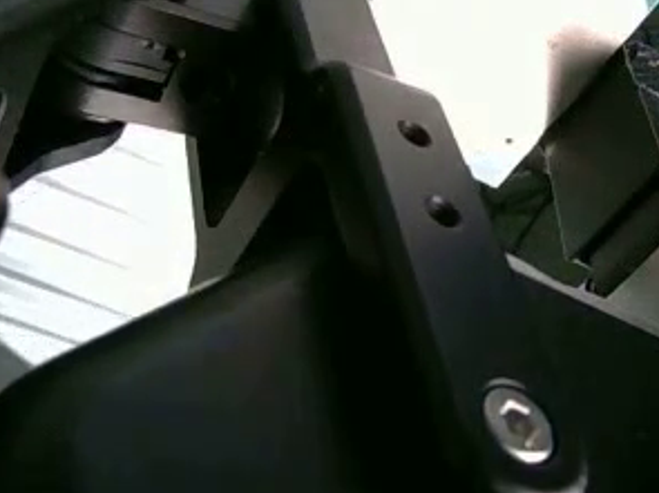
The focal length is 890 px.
> is the camera less than 5 cm away from the spot at pixel <340, 413>
No.
> camera to the spot at pixel <474, 5> distance pls
Use cm. No need to be exact.
15
> Measured from the camera, is the spot at pixel <593, 79> farther than the spot at pixel <90, 465>?
Yes.
> In this picture, how far from the camera is the spot at pixel <235, 68> (cm)? No need to be exact.
11
> How far is the spot at pixel <304, 293> from me, looking through this camera (cm)? No need to be exact.
8
> From where this photo was taken, how far away is the spot at pixel <443, 460> (cm)? No need to be exact.
7
